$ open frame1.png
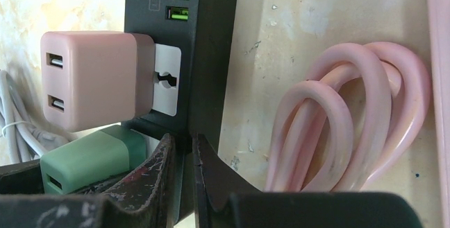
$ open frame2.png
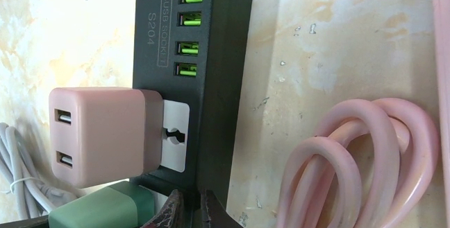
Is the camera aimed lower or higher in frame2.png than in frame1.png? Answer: higher
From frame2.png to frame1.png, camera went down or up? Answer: down
